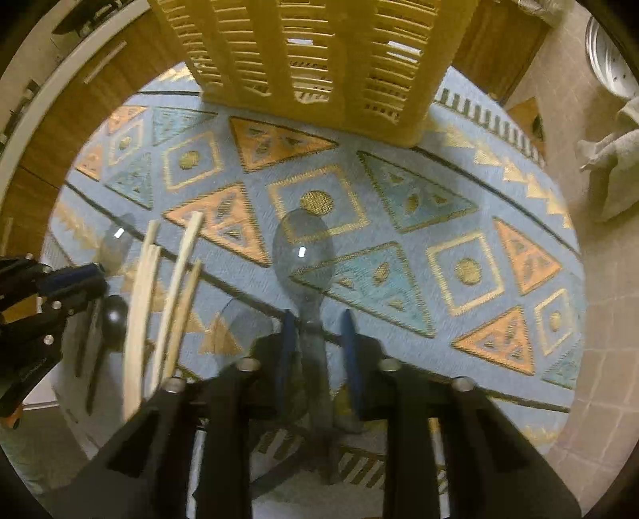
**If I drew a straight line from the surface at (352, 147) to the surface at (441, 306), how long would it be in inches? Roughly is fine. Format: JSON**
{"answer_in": 4}

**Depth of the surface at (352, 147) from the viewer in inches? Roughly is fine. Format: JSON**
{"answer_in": 6}

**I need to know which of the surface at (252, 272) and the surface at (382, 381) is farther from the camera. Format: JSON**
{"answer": "surface at (252, 272)"}

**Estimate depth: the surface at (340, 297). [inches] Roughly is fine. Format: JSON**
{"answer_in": 5}

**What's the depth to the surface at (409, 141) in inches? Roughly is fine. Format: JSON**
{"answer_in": 6}

